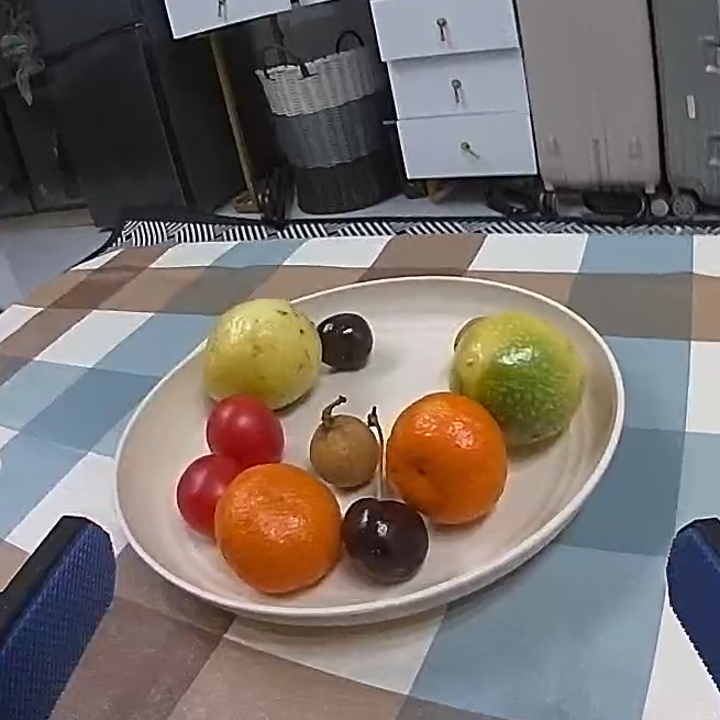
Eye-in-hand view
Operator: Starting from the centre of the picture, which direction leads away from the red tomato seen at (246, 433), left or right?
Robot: right
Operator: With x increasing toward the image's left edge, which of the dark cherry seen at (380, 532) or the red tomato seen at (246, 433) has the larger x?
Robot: the red tomato
